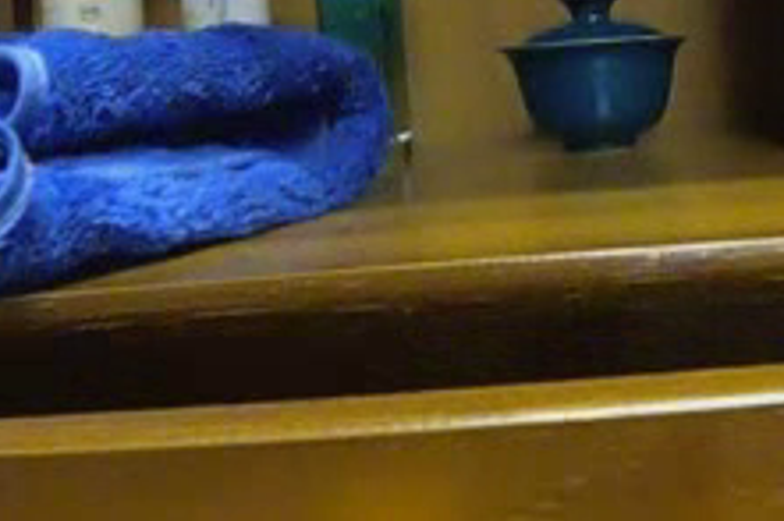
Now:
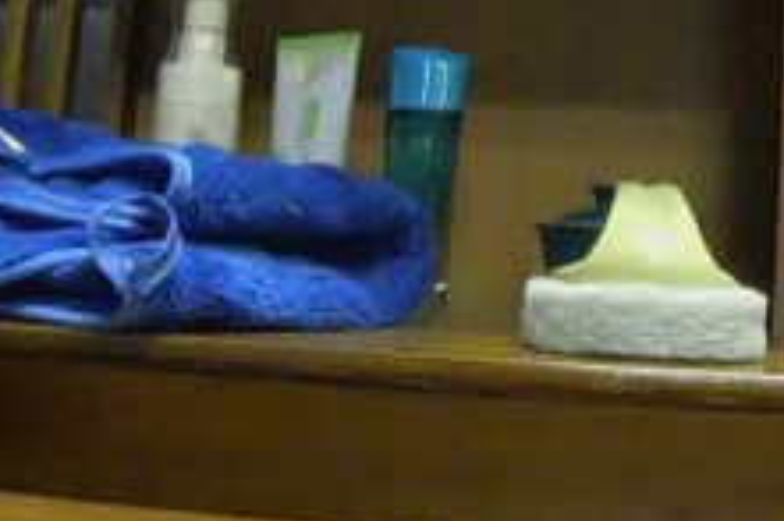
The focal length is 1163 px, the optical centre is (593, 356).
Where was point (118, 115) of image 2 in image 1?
[7, 4]
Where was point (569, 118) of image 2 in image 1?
out of view
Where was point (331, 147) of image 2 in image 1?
out of view
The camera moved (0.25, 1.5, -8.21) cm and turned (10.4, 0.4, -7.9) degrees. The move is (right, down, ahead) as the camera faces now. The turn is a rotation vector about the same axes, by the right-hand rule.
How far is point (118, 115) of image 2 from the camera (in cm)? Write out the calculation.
Match in image 1: (7, 4)
Lens distortion: too large to triangulate
Depth ~ 60.4 cm
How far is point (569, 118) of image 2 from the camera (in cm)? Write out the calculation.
Match in image 1: out of view, so can't triangulate
Depth ~ 63.8 cm
